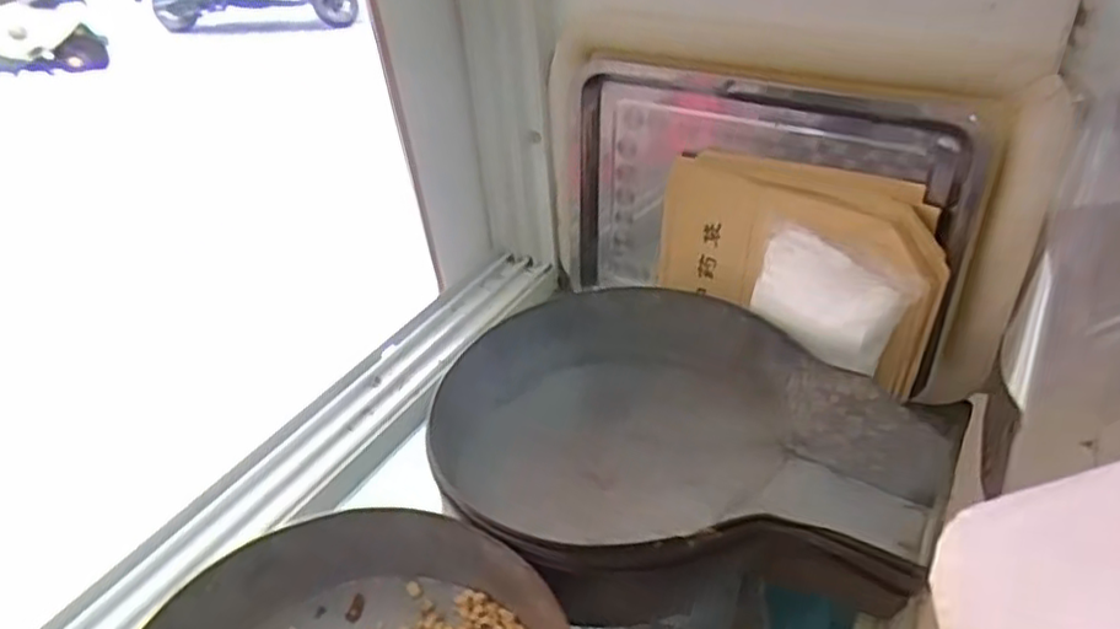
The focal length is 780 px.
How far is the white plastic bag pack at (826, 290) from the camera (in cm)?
59.5
